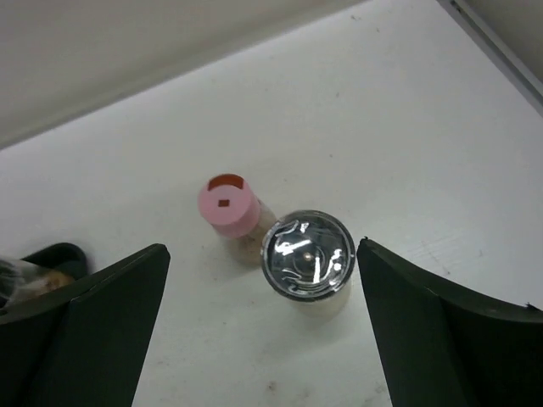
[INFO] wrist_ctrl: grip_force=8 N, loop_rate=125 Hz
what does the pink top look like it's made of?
Probably plastic

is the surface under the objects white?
Yes, it's whitish

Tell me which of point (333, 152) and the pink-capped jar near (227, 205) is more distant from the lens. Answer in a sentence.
Point (333, 152) is deeper.

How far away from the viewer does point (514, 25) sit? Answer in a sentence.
It's roughly 41.1 cm from the lens.

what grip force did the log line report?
The log reported a grip force of 8 N.

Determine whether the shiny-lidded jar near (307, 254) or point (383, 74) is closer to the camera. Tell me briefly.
the shiny-lidded jar near (307, 254)

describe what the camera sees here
Two small containers, one with a pink top and one with a shiny silvery top, stand on a white surface between black gripper fingers, with another dark-ended item partly in view at the left.

